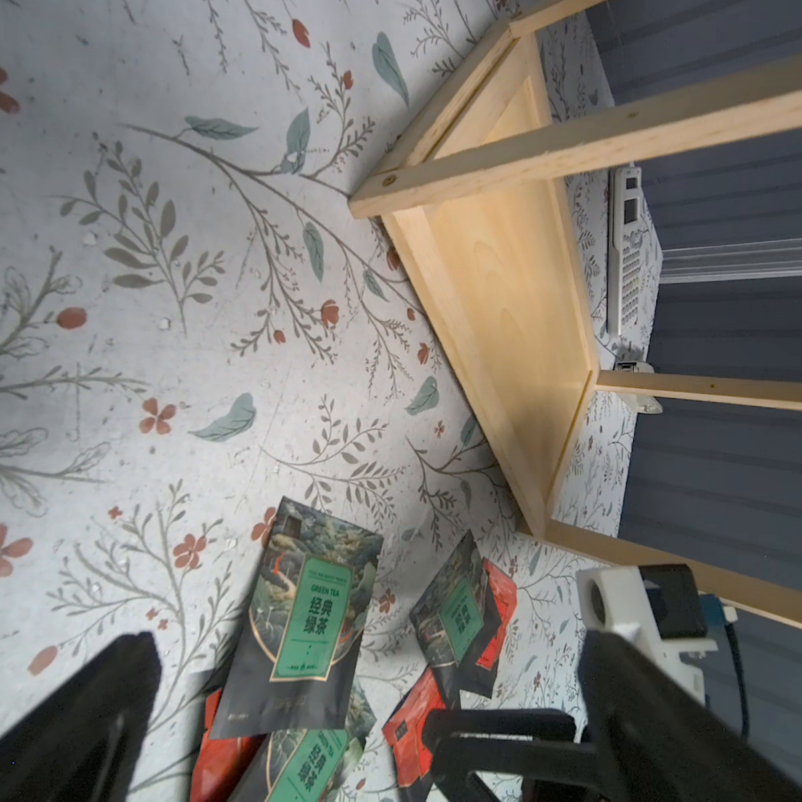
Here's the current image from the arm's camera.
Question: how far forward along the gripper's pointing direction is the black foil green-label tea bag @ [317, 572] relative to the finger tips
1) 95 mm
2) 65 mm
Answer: 1

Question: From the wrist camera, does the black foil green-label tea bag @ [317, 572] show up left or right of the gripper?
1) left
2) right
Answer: 1

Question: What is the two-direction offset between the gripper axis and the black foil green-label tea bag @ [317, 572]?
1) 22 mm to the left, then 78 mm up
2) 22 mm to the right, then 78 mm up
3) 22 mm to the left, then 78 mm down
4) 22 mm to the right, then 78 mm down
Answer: 3

